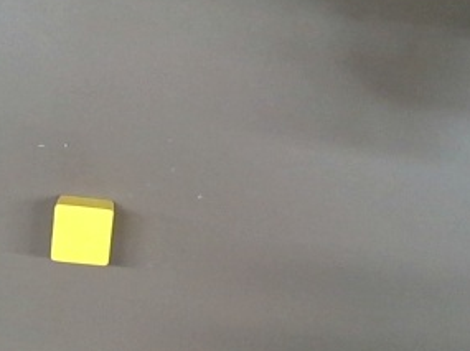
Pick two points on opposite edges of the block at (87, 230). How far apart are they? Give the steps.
True size ≈ 5.0 cm
Endpoints: (52, 227), (113, 233)
Apparent size = √((113 − 52)² + (233 − 227)²) = 61 px
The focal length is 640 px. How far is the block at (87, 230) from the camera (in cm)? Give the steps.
Distance = focal length × true size ÷ apparent size = 640 × 5.0 ÷ 61 = 52.5 cm
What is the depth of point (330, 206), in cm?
59.5
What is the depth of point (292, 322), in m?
0.612
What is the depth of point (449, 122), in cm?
58.6
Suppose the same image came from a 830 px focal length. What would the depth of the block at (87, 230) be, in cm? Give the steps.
Distance = focal length × true size ÷ apparent size = 830 × 5.0 ÷ 61 = 68.0 cm
